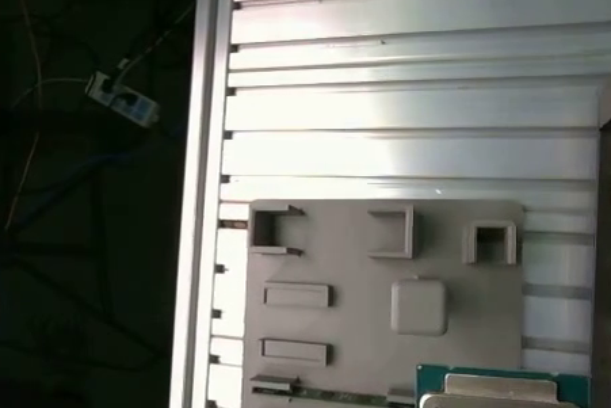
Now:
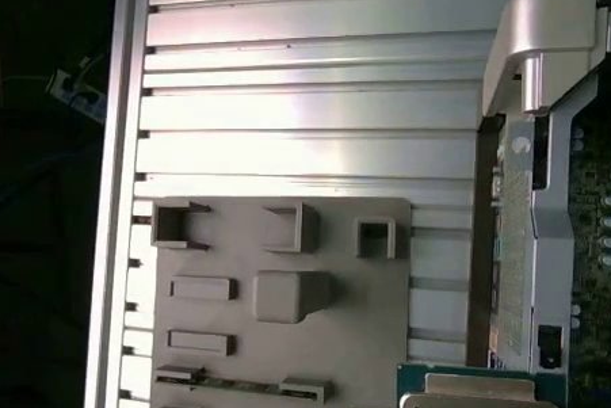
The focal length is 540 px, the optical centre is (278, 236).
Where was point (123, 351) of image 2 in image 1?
[210, 360]
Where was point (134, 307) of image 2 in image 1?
[220, 314]
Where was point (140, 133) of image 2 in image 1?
[225, 134]
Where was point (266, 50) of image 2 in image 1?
[358, 47]
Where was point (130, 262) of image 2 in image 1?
[216, 267]
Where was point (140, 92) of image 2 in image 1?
[224, 92]
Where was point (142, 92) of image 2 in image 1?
[227, 92]
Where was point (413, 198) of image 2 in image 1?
[526, 200]
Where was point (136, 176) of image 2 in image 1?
[221, 179]
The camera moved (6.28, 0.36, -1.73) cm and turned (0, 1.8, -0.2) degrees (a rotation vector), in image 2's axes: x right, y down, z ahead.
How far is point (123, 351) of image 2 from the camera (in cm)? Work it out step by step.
Match in image 1: (210, 360)
Lens distortion: small
Without the rotation = (210, 360) rotated by (0, -1.8, 0.2) degrees = (192, 360)
Disparity in x = 192 - 123 = 69 px
Pixels from centre = 192 - 278 = -86 px
Depth = (focal length * move right - pixels from centre * move ahead) / disparity = (540 * 6.28 - (-86) * (-1.73)) / 69 = (3391.2 - 148.78) / 69 = 3242.42 / 69 = 47.0 cm
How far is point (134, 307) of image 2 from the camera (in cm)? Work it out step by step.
Match in image 1: (220, 314)
Lens distortion: small
Without the rotation = (220, 314) rotated by (0, -1.8, 0.2) degrees = (203, 314)
Disparity in x = 203 - 134 = 69 px
Pixels from centre = 203 - 278 = -75 px
Depth = (focal length * move right - pixels from centre * move ahead) / disparity = (540 * 6.28 - (-75) * (-1.73)) / 69 = (3391.2 - 129.75) / 69 = 3261.45 / 69 = 47.3 cm
